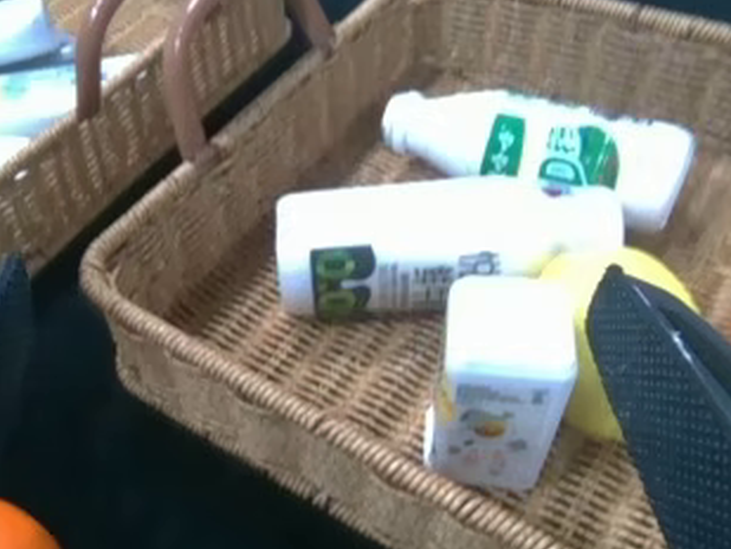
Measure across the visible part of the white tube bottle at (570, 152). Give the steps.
Real size: about 14.6 cm
Edge pixels: (391, 99), (681, 185)
Apparent size = sqrt((681 - 391)^2 + (185 - 99)^2) = 302 px
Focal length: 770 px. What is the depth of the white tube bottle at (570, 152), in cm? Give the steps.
Depth = focal length * real size / apparent size = 770 * 14.6 / 302 = 37.2 cm
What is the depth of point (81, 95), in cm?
39.0
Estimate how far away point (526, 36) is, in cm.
44.1
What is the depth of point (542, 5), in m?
0.424
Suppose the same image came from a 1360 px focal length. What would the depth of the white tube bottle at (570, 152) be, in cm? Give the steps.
Depth = focal length * real size / apparent size = 1360 * 14.6 / 302 = 65.7 cm
